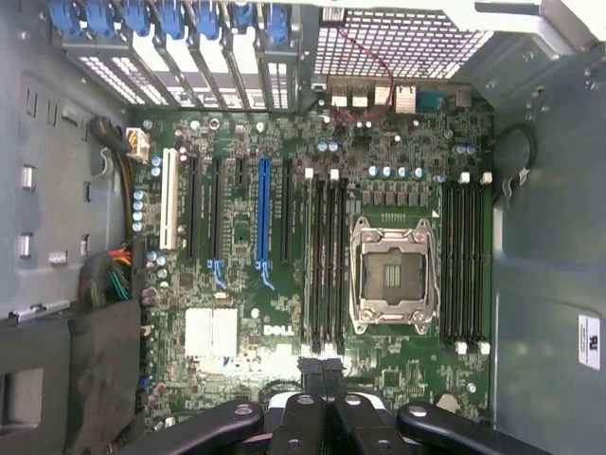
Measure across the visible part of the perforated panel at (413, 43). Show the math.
Actual size ≈ 11.2 cm
Edge pixels: (318, 41), (482, 45)
Size in the image = √((482 − 318)² + (45 − 41)²) = 164 px
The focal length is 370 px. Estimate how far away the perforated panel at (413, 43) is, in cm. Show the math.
Depth = focal length × actual size ÷ size in the image = 370 × 11.2 ÷ 164 = 25.3 cm
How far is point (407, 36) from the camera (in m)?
0.24
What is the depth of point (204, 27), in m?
0.22
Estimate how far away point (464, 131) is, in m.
0.34
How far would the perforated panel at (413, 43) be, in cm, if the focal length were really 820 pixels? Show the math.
Depth = focal length × actual size ÷ size in the image = 820 × 11.2 ÷ 164 = 56.0 cm
